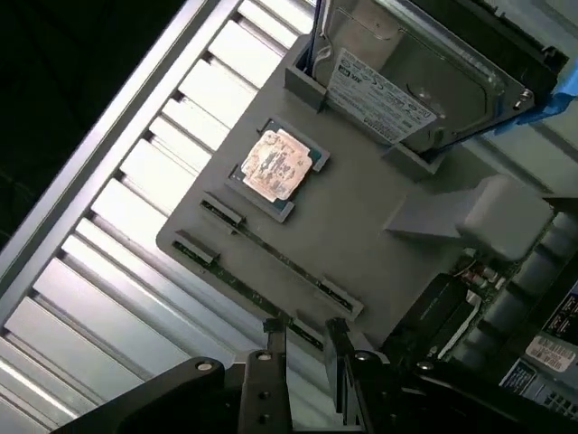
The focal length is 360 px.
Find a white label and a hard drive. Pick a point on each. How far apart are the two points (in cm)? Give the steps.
White label: at (358, 89), depth ≈ 21.3 cm
Hard drive: at (426, 72), depth ≈ 15.7 cm
Offset in the image plane ≈ 2.3 cm
Depth offset = 21.3 − 15.7 = 5.6 cm
Total distance = √(offset in the image plane² + depth offset²) = √(2.3² + 5.6²) = 6.1 cm
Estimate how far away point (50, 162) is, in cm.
107.5
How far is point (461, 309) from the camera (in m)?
0.210
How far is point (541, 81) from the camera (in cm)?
13.2
